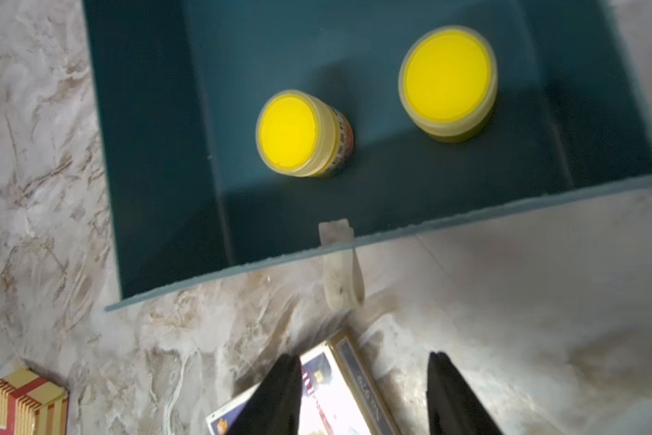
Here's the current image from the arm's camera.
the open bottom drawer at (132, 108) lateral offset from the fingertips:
11.4 centimetres left
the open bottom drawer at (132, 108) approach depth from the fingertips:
8.8 centimetres
